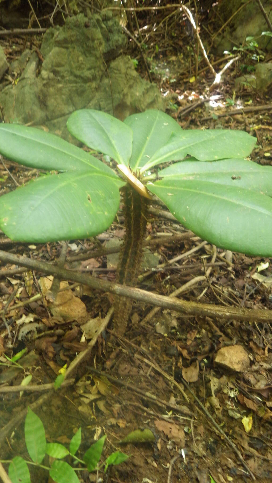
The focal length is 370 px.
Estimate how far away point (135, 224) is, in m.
0.60
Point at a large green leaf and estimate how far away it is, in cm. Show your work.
Position in the image: (205, 146)
Opposite edges: (153, 154), (256, 139)
Span in pixels = √((256 − 153)² + (154 − 139)²) = 104 px
Real span ≈ 17.6 cm
Distance from the camera = focal length × real span / span in pixels = 370 × 17.6 / 104 = 62.6 cm
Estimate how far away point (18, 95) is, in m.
1.26
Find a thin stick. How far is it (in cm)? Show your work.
Position in the image: (143, 394)
Opposite edges: (87, 367), (191, 415)
Span in pixels = √((191 − 87)² + (415 − 367)²) = 115 px
Real span ≈ 21.4 cm
Distance from the camera = focal length × real span / span in pixels = 370 × 21.4 / 115 = 68.9 cm
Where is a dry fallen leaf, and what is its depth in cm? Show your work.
Position in the image: (171, 430)
Opposite edges: (155, 419), (184, 440)
Span in pixels = √((184 − 155)² + (440 − 419)²) = 36 px
Real span ≈ 6.4 cm
Distance from the camera = focal length × real span / span in pixels = 370 × 6.4 / 36 = 65.8 cm
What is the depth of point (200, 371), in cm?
74.0
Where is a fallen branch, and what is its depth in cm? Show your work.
Position in the image: (197, 36)
Opposite edges: (183, 5), (214, 76)
Span in pixels = √((214 − 183)² + (76 − 5)²) = 77 px
Real span ≈ 35.9 cm
Distance from the camera = focal length × real span / span in pixels = 370 × 35.9 / 77 = 172.5 cm
